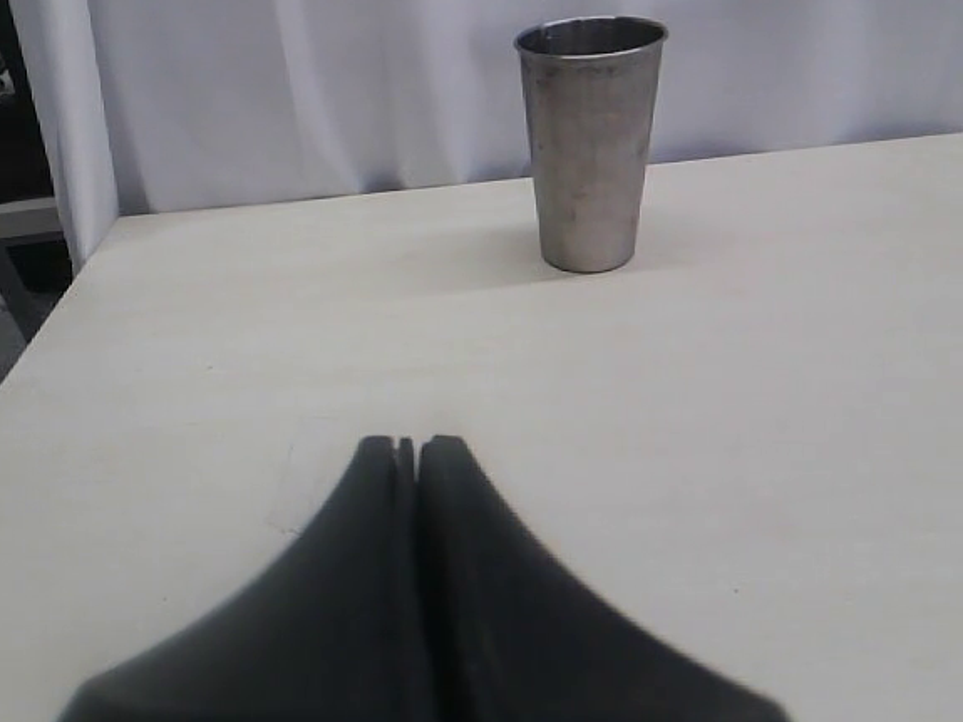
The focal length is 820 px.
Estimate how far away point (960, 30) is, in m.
0.630
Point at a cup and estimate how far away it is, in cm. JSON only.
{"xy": [588, 144], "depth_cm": 48.3}
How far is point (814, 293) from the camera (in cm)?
49.0
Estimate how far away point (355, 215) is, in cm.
66.2
